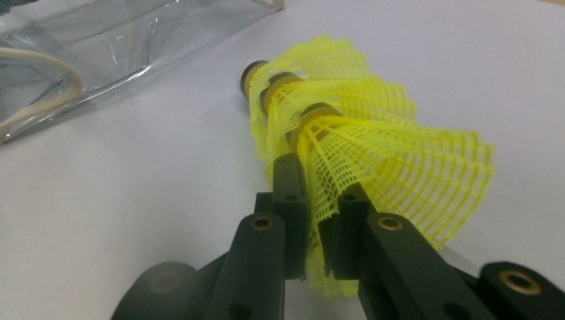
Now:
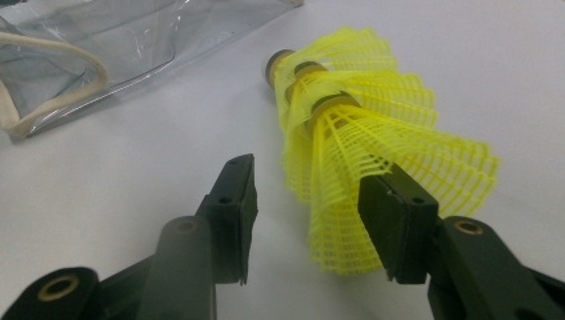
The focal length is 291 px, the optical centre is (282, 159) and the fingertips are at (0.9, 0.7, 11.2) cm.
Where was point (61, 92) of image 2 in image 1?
[39, 99]
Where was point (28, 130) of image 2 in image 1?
[4, 136]
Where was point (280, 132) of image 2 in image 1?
[250, 141]
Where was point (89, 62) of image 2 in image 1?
[64, 70]
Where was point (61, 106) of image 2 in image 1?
[37, 112]
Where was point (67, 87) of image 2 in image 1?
[45, 94]
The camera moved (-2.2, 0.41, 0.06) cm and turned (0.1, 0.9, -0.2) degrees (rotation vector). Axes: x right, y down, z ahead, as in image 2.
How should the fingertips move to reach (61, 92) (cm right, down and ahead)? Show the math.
In image 1: (39, 99)
Lens distortion: small
With the camera's turn undone = (39, 99) rotated by (-0.1, -0.9, 0.2) degrees = (31, 98)
Shift in x = 31 - 61 = -30 px
Pixels from centre = 31 - 282 = -251 px
Depth = (focal length · move right - pixels from centre · move ahead) / shift = (291 · (-2.2) - (-251) · 0.06) / (-30) = (-640.2 - (-15.06)) / (-30) = -625.14 / (-30) = 20.8 cm
Right of the camera = (x - centre x) · depth / focal length = (61 - 282) · 20.8 / 291 = -15.8 cm
Down from the camera = (y - centre y) · depth / focal length = (92 - 159) · 20.8 / 291 = -4.8 cm
From the fingertips = (right, down, depth) - fingertips = (-15.8, -4.8, 20.8) - (0.9, 0.7, 11.2) = (-16.7, -5.5, 9.6) cm
Would closing now pinch that exact spot? no
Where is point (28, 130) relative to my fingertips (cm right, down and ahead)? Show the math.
In image 1: (4, 136)
Lens distortion: small
With the camera's turn undone = (4, 136) rotated by (-0.1, -0.9, 0.2) degrees = (-5, 135)
Shift in x = -5 - 28 = -33 px
Pixels from centre = -5 - 282 = -287 px
Depth = (focal length · move right - pixels from centre · move ahead) / shift = (291 · (-2.2) - (-287) · 0.06) / (-33) = (-640.2 - (-17.22)) / (-33) = -622.98 / (-33) = 18.9 cm
Right of the camera ≈ -16.7 cm
Down from the camera ≈ -1.9 cm
From the fingertips = (right, down, depth) - fingertips = (-16.7, -1.9, 18.9) - (0.9, 0.7, 11.2) = (-17.6, -2.6, 7.7) cm
Would closing now pinch that exact spot? no
